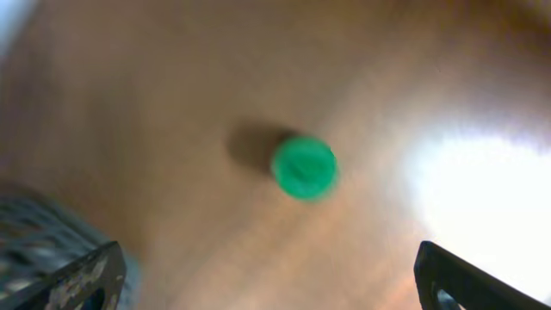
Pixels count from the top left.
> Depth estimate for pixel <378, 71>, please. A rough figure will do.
35 centimeters.
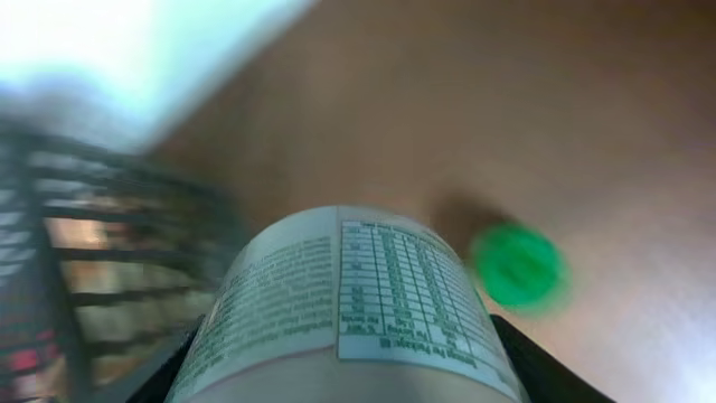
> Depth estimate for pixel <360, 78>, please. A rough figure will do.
46 centimeters.
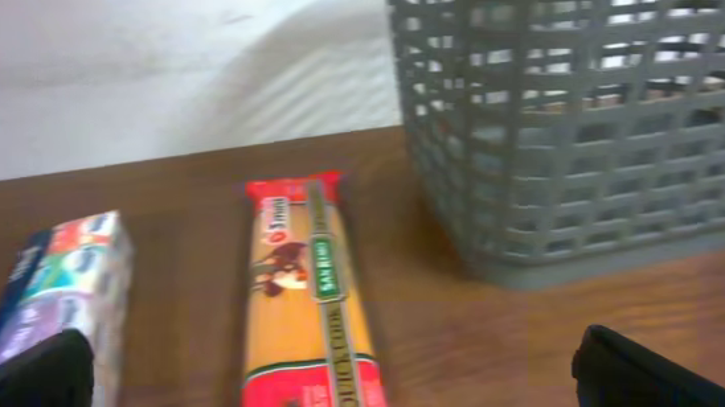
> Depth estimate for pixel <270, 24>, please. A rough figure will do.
54 centimeters.
